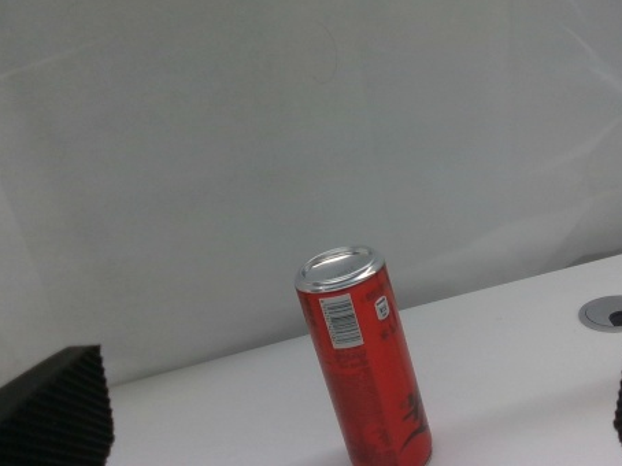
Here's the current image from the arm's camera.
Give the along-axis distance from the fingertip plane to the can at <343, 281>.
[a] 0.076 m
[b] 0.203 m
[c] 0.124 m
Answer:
b
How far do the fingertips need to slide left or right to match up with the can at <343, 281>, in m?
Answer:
left 0.007 m
